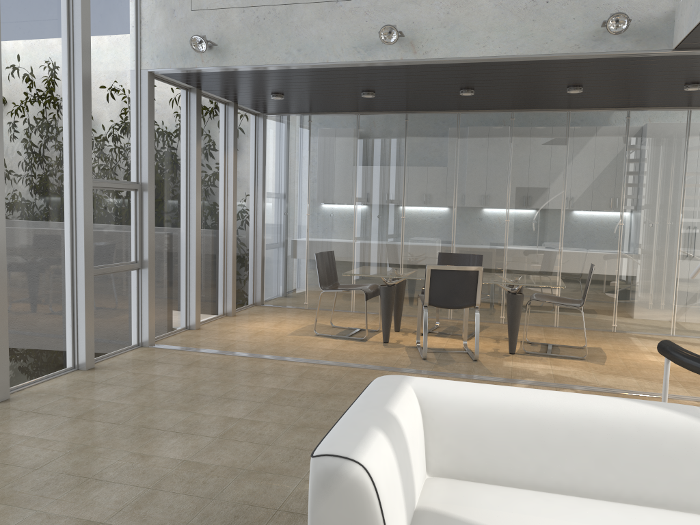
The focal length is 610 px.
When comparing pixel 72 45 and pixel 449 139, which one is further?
pixel 449 139

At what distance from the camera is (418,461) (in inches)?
90.5

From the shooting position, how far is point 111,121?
548 cm

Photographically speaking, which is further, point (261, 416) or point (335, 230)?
point (335, 230)

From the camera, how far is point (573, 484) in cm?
231

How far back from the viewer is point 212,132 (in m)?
7.30

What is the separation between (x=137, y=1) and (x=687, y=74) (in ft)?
16.6

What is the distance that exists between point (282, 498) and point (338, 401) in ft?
5.06

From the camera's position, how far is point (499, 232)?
770 cm

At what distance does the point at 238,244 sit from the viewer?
813cm

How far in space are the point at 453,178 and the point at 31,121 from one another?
497cm

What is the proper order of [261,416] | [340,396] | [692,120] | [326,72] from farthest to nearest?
[692,120] → [326,72] → [340,396] → [261,416]

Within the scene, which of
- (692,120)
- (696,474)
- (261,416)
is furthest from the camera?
(692,120)

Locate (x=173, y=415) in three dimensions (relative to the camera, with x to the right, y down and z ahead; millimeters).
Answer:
(-1200, 1041, 4131)

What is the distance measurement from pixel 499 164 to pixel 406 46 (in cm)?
294

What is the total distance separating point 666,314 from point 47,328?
6699mm

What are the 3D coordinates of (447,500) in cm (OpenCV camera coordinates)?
(36, 87, 223)

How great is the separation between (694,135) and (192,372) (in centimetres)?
618

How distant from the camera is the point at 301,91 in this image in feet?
22.0

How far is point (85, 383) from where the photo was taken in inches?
189

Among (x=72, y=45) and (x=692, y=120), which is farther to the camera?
(x=692, y=120)

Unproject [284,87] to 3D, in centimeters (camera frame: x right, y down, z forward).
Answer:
(-71, -187, 649)

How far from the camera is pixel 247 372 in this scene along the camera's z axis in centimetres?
522
